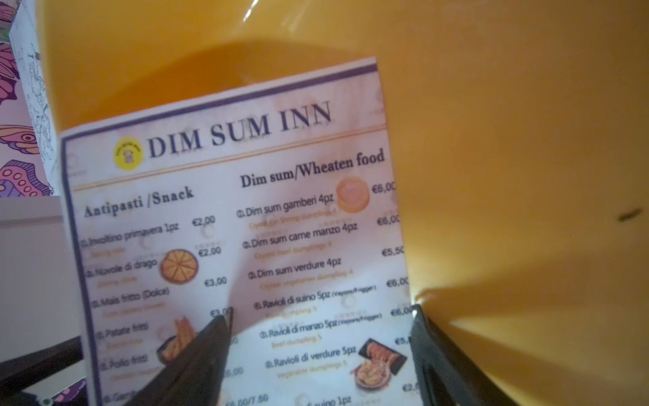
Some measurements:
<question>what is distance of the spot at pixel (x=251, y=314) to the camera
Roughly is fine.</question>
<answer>approximately 4 inches</answer>
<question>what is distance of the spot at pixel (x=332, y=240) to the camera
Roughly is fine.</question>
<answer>approximately 4 inches</answer>
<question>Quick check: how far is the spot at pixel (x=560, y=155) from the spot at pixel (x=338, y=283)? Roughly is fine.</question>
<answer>approximately 3 inches</answer>
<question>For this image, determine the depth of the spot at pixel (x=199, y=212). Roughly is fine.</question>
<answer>approximately 4 inches</answer>
